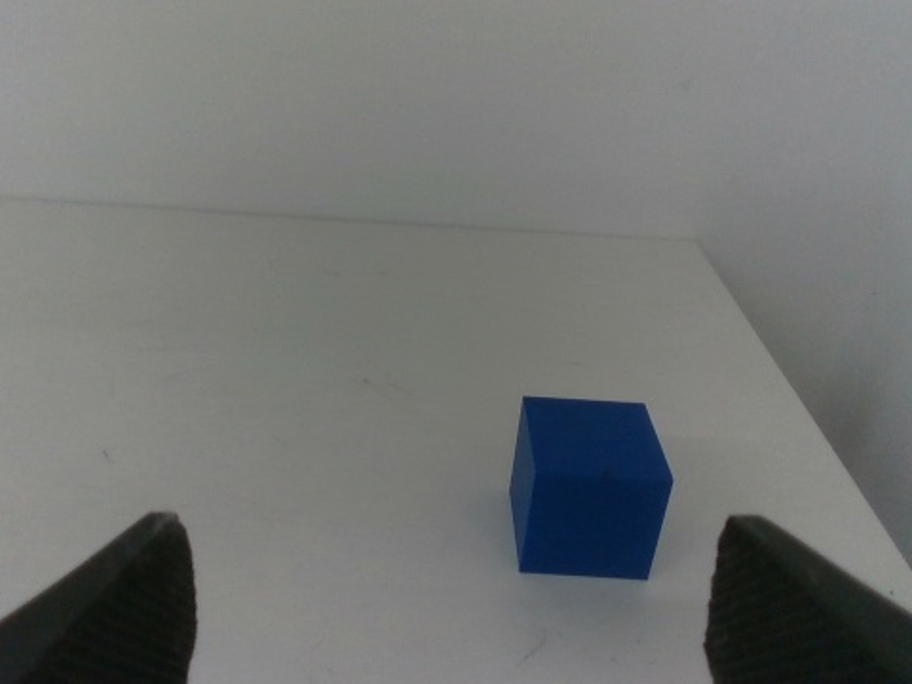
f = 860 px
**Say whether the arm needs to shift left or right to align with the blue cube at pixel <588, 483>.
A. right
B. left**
A

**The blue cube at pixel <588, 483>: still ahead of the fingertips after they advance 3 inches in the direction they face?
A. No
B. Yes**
B

